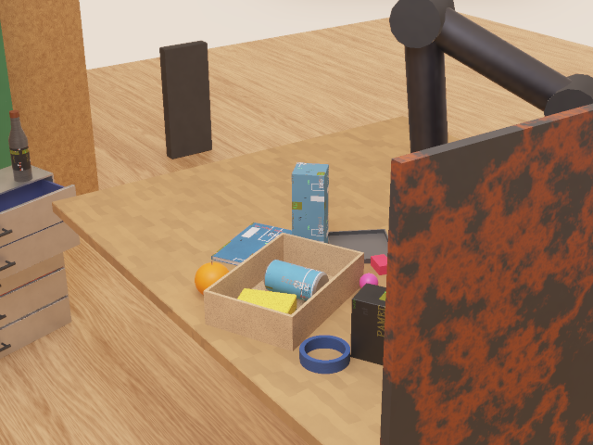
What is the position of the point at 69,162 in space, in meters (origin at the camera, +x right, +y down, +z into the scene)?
(-1.023, -0.269, 4.217)

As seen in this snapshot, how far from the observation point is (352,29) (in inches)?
287.35

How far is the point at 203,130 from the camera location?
15.897ft

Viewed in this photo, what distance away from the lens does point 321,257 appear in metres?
2.019

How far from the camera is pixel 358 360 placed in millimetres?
1736

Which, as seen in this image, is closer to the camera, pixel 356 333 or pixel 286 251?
pixel 356 333

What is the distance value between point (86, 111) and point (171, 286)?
7.786 feet

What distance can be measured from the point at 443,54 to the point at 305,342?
58.6 centimetres

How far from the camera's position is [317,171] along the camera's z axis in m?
2.021

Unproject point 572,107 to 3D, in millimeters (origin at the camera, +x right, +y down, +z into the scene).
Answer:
(482, -202, 1641)

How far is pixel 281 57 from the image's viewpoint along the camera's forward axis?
21.574 feet

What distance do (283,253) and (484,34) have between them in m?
0.676

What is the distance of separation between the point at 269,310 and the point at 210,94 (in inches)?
164.96

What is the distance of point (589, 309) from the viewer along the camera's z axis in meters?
1.511

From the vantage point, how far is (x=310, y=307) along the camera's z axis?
5.879ft

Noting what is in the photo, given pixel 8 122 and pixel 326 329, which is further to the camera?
pixel 8 122

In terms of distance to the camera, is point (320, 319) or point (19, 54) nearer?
point (320, 319)
